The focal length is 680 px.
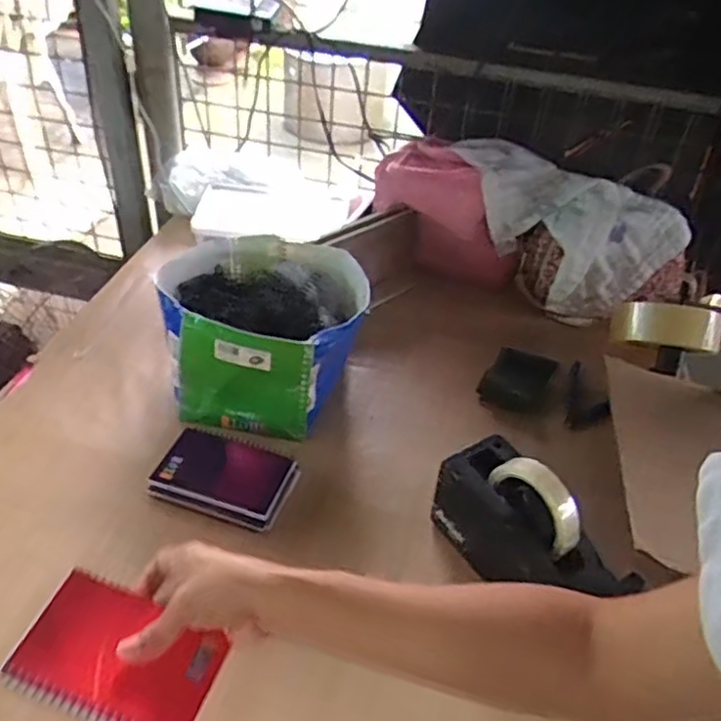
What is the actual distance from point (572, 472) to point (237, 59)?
85.1 cm

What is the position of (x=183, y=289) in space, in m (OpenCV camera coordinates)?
(-0.224, -0.089, 0.861)

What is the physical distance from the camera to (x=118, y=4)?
1103 mm

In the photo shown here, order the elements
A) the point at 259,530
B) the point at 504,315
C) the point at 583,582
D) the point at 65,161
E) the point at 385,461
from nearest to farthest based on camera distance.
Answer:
the point at 583,582 → the point at 259,530 → the point at 385,461 → the point at 504,315 → the point at 65,161

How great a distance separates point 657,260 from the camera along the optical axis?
1052 millimetres

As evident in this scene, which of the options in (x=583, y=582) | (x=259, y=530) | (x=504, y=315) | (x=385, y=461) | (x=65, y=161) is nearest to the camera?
(x=583, y=582)

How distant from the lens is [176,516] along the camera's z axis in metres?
0.699

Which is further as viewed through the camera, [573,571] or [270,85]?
[270,85]

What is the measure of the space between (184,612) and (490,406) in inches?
20.06

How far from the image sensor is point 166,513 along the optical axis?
70.3 centimetres

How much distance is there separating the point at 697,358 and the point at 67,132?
1.128 m

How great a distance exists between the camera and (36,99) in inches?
49.28

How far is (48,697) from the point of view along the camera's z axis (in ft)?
1.468

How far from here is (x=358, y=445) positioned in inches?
31.84

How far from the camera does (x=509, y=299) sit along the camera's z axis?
3.500 ft

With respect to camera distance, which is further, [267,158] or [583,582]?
[267,158]

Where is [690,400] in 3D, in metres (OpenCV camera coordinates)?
(0.413, 0.049, 0.852)

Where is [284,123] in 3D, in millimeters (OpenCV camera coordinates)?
(-137, -430, 1233)

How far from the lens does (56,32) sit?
44.54 inches

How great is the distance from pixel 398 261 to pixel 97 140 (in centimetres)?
61.6

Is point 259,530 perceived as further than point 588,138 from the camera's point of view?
No

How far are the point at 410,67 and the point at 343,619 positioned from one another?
3.056 feet

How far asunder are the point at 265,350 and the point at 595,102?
0.833 m
